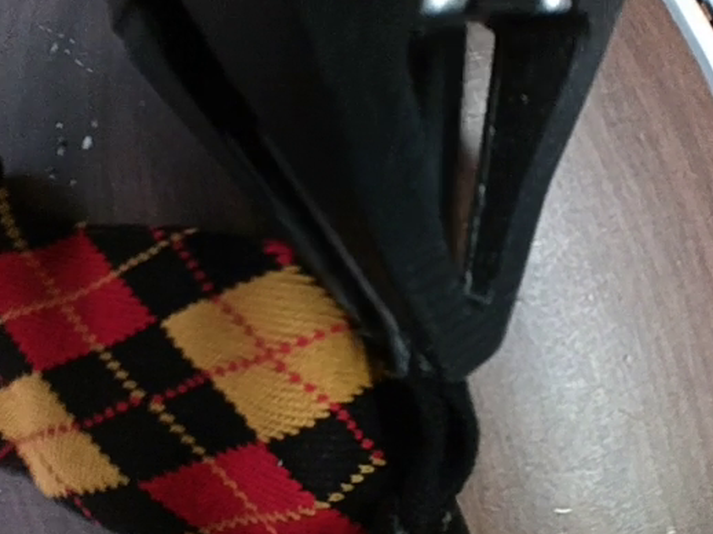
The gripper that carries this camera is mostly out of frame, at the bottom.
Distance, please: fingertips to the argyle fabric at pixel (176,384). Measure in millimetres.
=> 61
